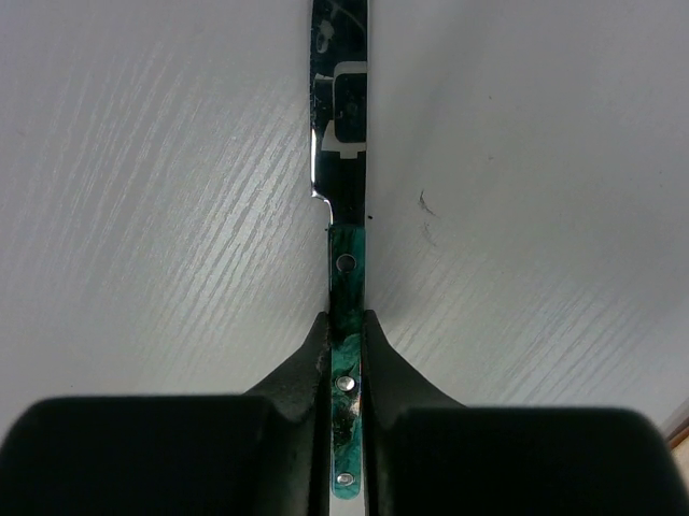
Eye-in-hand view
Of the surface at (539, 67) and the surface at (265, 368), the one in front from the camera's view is the surface at (539, 67).
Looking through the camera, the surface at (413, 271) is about 144 millimetres away.
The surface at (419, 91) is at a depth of 125 millimetres.
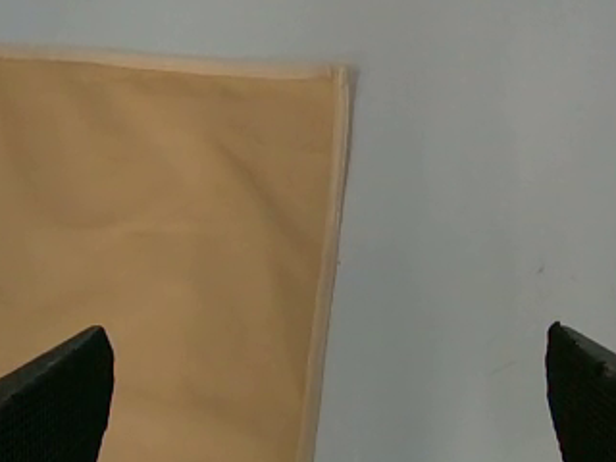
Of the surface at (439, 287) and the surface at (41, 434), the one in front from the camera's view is the surface at (41, 434).
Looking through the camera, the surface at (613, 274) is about 371 millimetres away.
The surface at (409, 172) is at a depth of 397 millimetres.
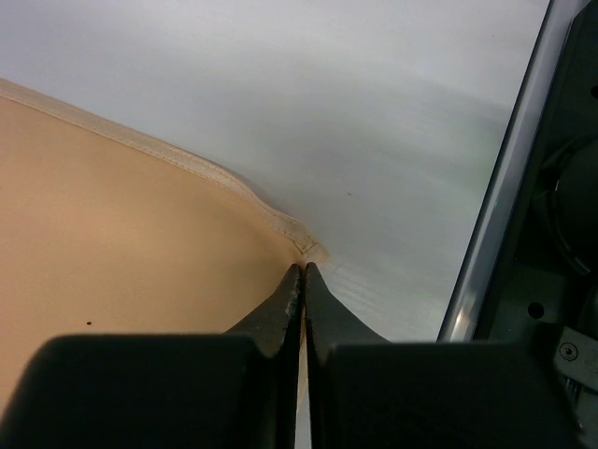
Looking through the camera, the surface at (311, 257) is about 156 millimetres away.
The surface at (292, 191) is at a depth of 162 millimetres.
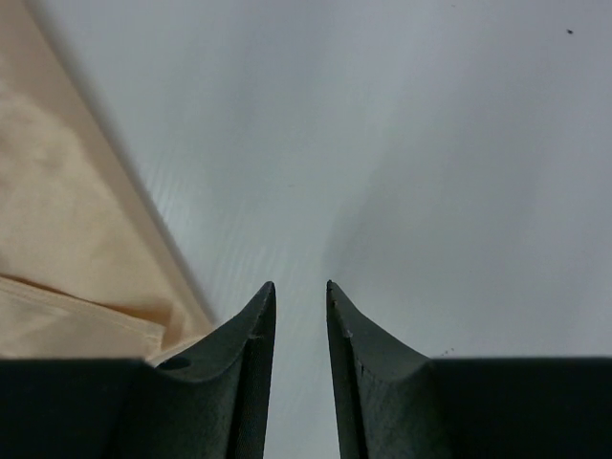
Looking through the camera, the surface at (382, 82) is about 208 millimetres away.
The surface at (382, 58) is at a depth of 206 millimetres.
